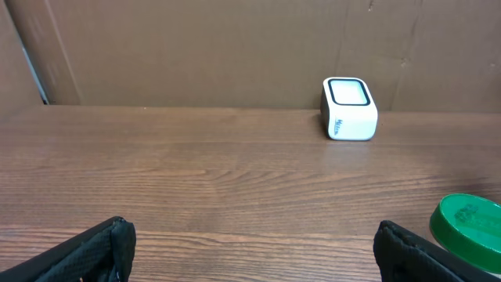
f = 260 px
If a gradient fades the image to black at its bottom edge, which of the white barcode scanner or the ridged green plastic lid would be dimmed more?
the ridged green plastic lid
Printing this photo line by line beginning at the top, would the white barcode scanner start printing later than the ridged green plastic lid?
no
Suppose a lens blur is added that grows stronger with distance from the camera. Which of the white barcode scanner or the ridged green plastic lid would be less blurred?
the ridged green plastic lid
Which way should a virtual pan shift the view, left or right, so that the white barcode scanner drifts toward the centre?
right
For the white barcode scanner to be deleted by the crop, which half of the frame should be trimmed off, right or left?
right
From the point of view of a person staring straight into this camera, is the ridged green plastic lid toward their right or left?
left
